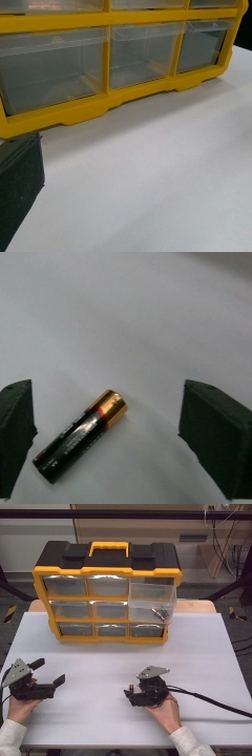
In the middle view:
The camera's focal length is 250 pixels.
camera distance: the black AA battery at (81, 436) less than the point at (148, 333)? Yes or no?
Yes
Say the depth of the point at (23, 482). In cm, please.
Approx. 10.7 centimeters
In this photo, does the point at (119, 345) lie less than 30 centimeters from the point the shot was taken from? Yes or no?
Yes
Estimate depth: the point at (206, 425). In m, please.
Approx. 0.084 meters
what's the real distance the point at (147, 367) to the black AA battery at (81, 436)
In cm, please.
Approx. 5.6 centimeters
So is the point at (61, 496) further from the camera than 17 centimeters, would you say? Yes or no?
No
